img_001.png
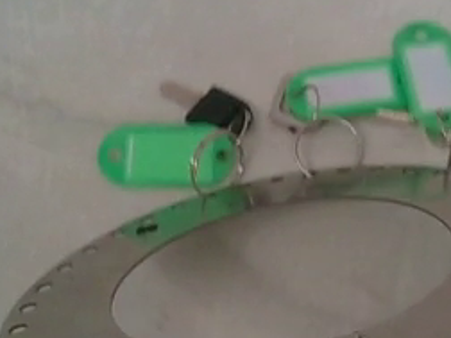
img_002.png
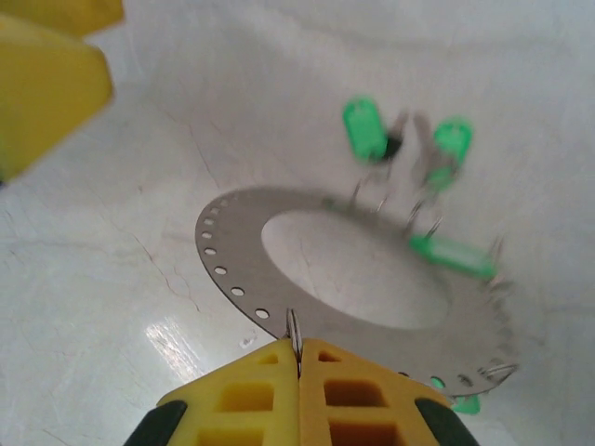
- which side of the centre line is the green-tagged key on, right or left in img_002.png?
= right
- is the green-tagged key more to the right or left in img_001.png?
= left
